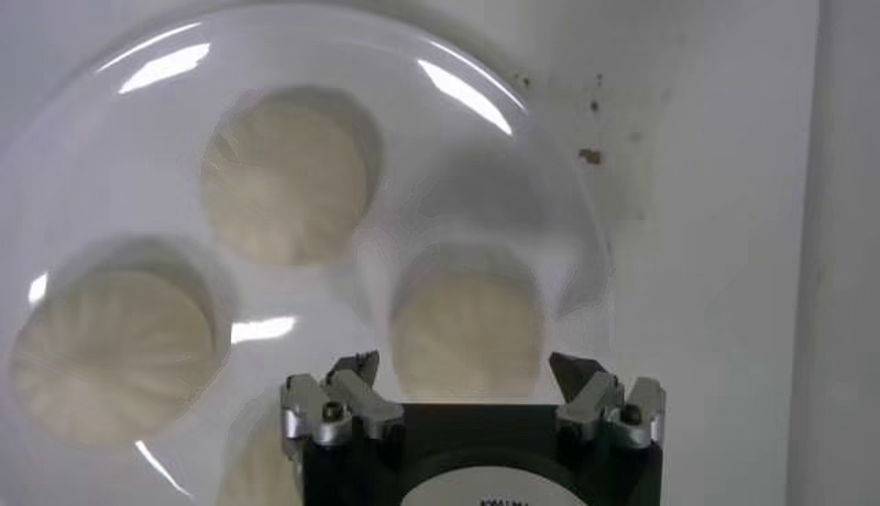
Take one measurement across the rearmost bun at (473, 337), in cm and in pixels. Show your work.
Physical size ≈ 8.7 cm
Edges: (392, 337), (541, 337)
Apparent size = 541 − 392 = 149 px
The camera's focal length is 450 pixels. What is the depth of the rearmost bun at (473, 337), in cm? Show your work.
Distance = focal length × physical size / apparent size = 450 × 8.7 / 149 = 26.3 cm
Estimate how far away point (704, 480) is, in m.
0.29
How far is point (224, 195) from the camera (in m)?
0.23
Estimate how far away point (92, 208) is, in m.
0.22
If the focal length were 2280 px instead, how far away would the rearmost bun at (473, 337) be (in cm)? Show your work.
Distance = focal length × physical size / apparent size = 2280 × 8.7 / 149 = 133.1 cm
